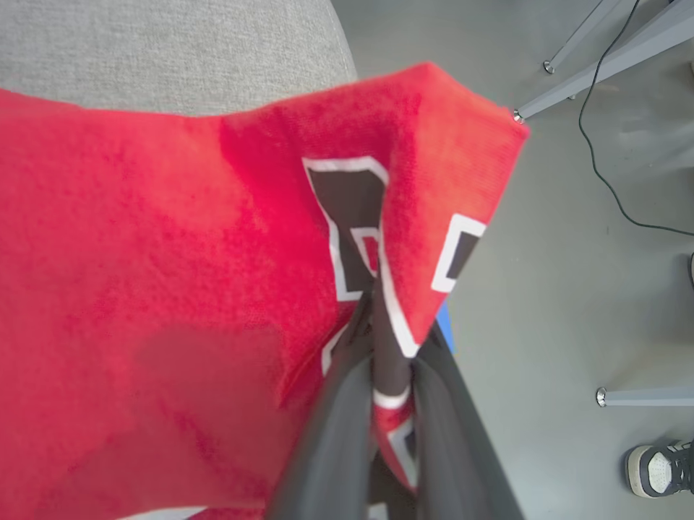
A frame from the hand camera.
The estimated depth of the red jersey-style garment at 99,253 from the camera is 14.4 cm.
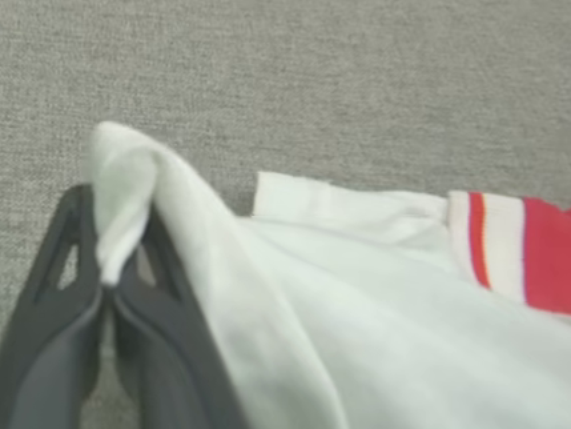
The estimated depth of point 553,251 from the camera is 18.5 cm.
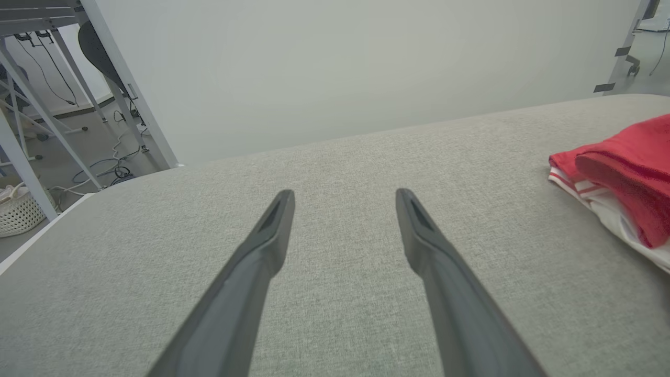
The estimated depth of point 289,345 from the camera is 16.3 cm.
